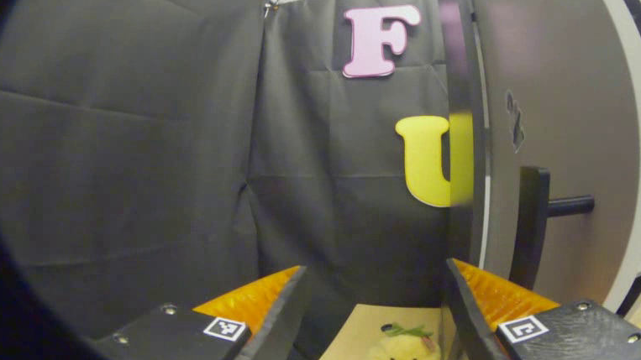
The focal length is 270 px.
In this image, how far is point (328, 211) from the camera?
0.989 m

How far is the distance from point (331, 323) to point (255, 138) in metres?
0.922

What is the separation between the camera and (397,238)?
907 millimetres

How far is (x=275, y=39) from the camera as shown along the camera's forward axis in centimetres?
94.1

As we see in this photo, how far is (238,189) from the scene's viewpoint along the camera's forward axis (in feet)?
2.916

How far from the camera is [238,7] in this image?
0.794m

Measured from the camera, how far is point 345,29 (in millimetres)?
890

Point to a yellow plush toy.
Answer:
(401, 356)

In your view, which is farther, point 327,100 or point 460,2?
point 327,100

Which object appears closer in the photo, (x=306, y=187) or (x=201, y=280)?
(x=201, y=280)

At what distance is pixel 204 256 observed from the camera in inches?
29.09

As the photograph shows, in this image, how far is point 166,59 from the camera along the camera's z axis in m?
0.585

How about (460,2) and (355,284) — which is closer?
(460,2)

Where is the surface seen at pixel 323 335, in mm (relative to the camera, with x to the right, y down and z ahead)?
(-38, 804, 1029)

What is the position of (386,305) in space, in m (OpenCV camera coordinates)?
(0.230, 0.593, 0.970)

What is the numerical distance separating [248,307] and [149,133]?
65.2cm

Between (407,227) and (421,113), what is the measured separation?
0.453 meters

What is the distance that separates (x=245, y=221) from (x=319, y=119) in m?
0.492
